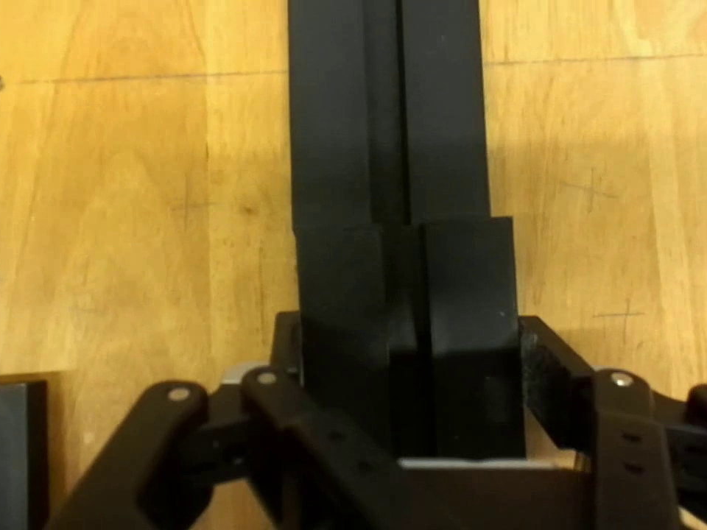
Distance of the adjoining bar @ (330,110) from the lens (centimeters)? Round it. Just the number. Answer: 17
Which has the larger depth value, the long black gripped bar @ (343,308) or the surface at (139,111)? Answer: surface at (139,111)
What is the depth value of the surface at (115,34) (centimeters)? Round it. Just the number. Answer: 19
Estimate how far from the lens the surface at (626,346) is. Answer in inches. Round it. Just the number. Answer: 7
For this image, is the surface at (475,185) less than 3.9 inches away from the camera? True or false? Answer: False.
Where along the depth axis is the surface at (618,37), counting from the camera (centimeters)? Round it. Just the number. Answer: 20
